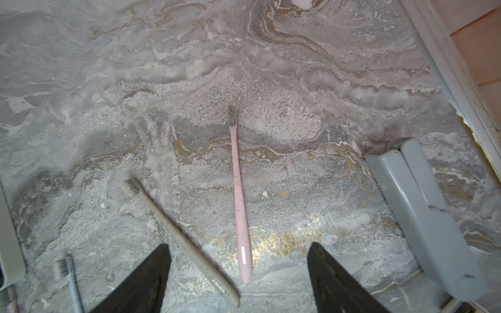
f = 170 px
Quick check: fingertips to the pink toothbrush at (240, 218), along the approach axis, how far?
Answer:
0.083 metres
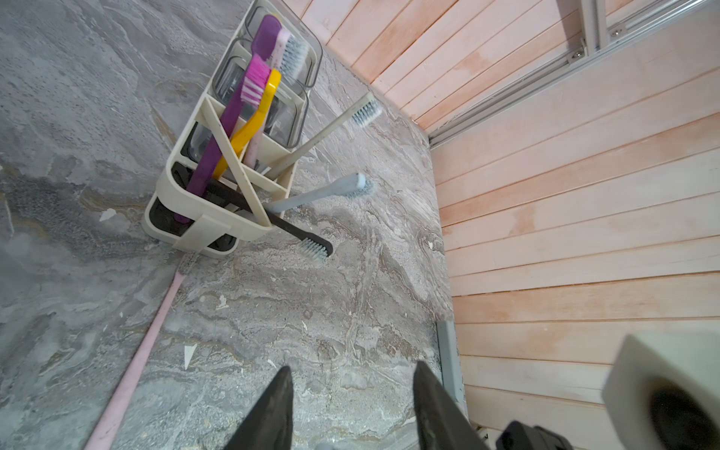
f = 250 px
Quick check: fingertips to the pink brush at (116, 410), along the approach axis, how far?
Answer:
0.048 metres
